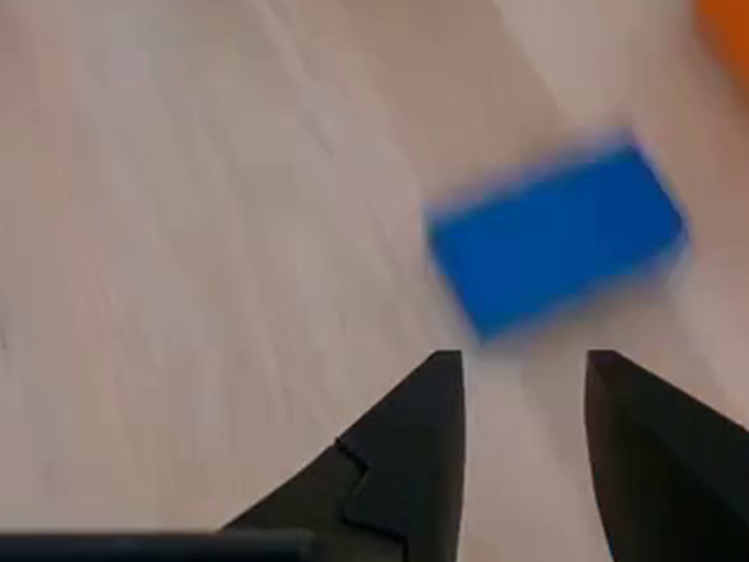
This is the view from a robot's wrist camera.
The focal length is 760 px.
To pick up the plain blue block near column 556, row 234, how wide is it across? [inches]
1.4in

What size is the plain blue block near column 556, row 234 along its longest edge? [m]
0.062m

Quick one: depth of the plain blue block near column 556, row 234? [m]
0.195m

